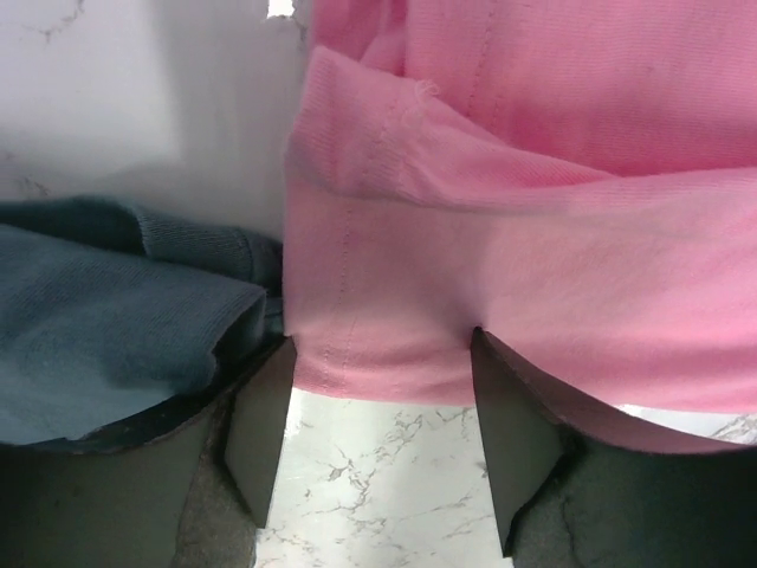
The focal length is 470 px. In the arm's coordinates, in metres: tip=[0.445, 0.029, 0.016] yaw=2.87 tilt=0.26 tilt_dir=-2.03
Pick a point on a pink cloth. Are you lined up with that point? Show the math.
Pink cloth: at (526, 170)
Where the gripper would land: (380, 343)
Offset right in the picture ≈ 0.032 m
Offset up in the picture ≈ 0.065 m
Picture right, in the arm's axes = (cos(yaw), sin(yaw)) = (cos(2.87), sin(2.87)) = (-0.963, 0.268)
Picture up, in the arm's axes = (-sin(yaw), cos(yaw)) = (-0.268, -0.963)
Move = offset right * picture right + offset up * picture up = 0.032 * (-0.963, 0.268) + 0.065 * (-0.268, -0.963) = (-0.048, -0.054) m
Goal = tip + move = (0.445, 0.029) + (-0.048, -0.054) = (0.397, -0.025) m
Distance to move = sqrt((-0.048)^2 + (-0.054)^2) = 0.072 m
Lined up (within 0.02 m)? 0.072 >= 0.02, so no
